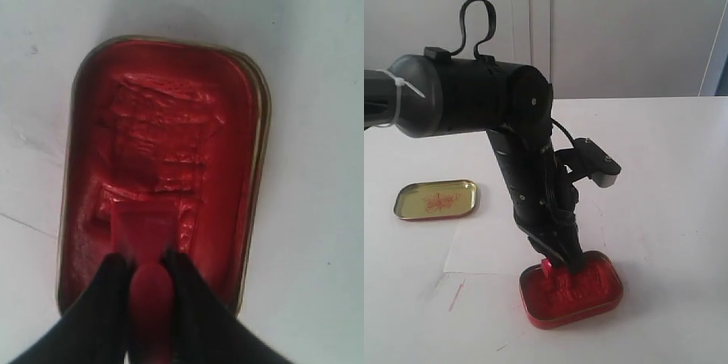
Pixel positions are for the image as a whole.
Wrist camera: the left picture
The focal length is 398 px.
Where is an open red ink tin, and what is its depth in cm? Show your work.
Pixel: (215, 97)
Endpoints: (66, 171), (257, 189)
Size in pixels = √((257 - 66)² + (189 - 171)²) = 192 px
True size ≈ 8.8 cm
Depth = focal length · true size / size in pixels = 398 · 8.8 / 192 = 18.2 cm
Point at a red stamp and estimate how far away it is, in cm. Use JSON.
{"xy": [146, 235], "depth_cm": 11.6}
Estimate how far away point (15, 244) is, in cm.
18.5
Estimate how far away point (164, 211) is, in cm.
12.3
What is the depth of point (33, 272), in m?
0.188
